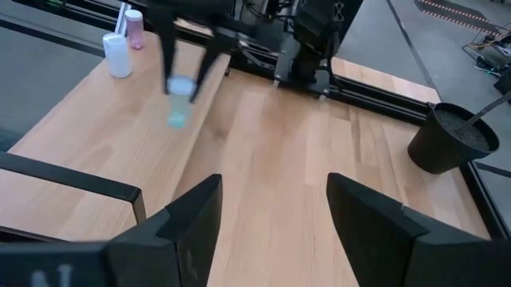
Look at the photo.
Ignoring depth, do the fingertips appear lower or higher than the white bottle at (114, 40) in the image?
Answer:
The fingertips are lower in the image.
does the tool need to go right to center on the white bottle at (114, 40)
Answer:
no
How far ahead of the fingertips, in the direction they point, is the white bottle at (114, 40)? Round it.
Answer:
Depth-wise, along the approach, the white bottle at (114, 40) lies in front of the fingers by 12 in.
